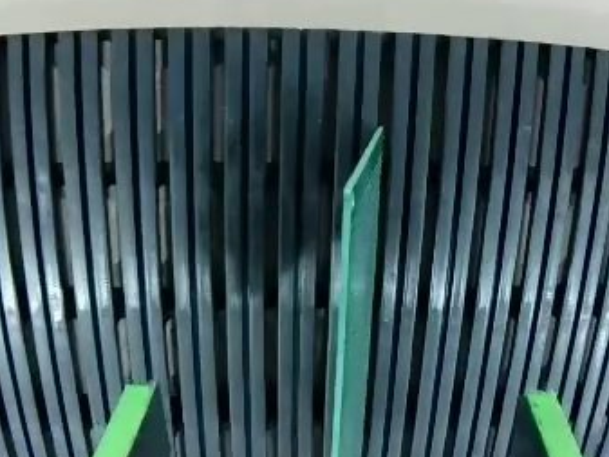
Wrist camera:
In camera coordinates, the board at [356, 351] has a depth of 0.206 m.
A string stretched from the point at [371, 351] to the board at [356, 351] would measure 0.007 m.
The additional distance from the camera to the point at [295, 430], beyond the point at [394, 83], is 0.037 m.
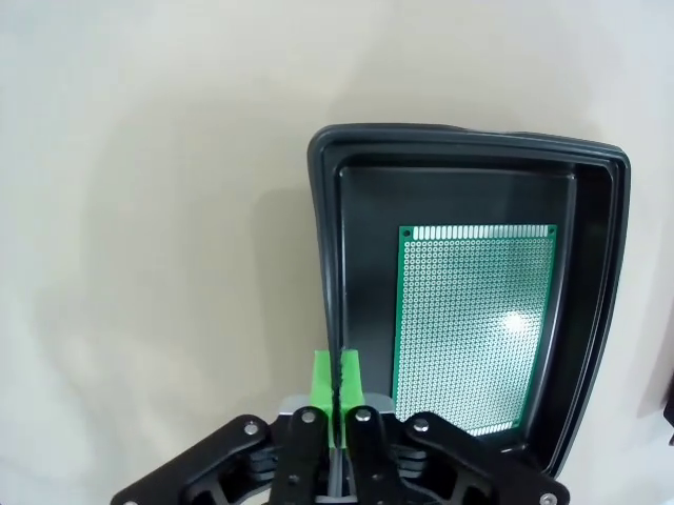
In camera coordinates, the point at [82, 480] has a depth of 0.189 m.
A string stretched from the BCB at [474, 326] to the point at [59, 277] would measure 0.206 m.
